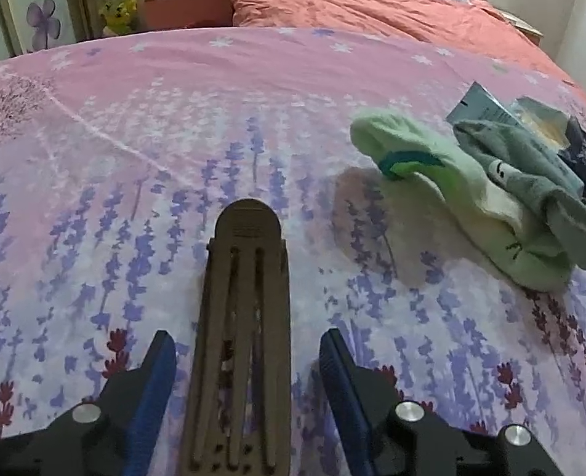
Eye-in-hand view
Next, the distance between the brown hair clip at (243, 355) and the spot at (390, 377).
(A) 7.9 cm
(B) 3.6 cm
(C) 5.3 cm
C
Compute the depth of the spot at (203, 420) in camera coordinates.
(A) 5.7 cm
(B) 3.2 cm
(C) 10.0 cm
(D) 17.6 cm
C
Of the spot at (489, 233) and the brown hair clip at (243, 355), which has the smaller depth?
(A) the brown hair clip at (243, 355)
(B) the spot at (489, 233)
A
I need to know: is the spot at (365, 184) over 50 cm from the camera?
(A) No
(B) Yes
A
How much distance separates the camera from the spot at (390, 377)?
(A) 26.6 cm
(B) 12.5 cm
B
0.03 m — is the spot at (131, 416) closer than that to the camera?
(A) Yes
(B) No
B
